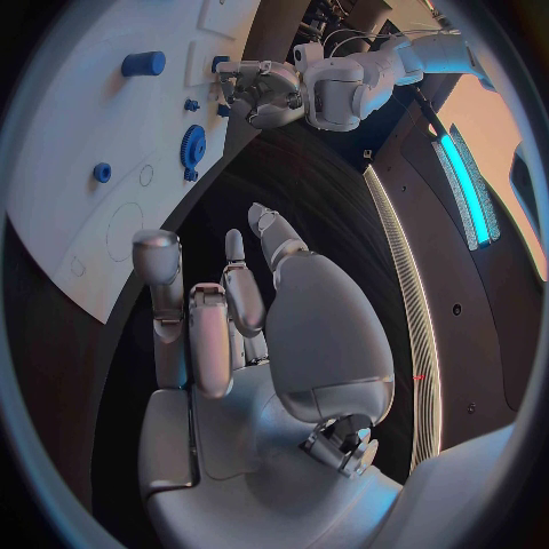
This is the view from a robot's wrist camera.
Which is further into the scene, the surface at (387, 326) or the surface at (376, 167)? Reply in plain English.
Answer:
Looks like the surface at (376, 167).
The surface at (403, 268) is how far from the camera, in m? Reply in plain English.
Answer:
I'd estimate 1.224 m.
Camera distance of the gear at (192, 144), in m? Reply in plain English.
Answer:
The depth is 0.190 m.
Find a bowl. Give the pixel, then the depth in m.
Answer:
I can't answer that: there isn't a bowl in the photo.
